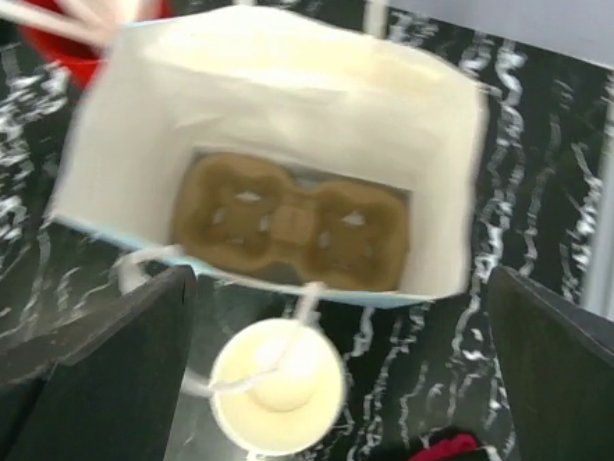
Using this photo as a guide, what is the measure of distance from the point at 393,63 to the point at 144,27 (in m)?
0.14

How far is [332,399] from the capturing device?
377mm

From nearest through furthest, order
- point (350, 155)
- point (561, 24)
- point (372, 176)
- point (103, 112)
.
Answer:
point (103, 112) < point (350, 155) < point (372, 176) < point (561, 24)

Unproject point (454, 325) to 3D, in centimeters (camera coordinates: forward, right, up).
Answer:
(53.1, 14.5, -9.3)

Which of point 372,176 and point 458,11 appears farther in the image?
point 458,11

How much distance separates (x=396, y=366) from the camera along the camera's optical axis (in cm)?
52.5

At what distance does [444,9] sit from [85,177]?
431 millimetres

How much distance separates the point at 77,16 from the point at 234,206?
0.21 metres

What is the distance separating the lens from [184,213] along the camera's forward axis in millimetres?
517

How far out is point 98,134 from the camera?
0.988 feet

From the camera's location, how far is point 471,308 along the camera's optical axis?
1.749ft

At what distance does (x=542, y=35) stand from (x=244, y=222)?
371 millimetres

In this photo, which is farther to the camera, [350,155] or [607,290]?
[607,290]

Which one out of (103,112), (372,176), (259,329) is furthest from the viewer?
(372,176)

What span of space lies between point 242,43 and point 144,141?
102 millimetres

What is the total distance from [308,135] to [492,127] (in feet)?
0.76

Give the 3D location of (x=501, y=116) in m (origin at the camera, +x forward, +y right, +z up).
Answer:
(0.564, 0.208, 0.122)

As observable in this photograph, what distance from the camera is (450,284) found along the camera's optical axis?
0.28 metres

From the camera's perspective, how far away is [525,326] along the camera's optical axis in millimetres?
118

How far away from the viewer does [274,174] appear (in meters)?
0.52

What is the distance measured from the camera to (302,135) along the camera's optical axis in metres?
0.45

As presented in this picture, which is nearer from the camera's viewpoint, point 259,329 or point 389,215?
point 259,329

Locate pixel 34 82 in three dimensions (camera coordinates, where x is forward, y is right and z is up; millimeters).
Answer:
(571, -280, 152)
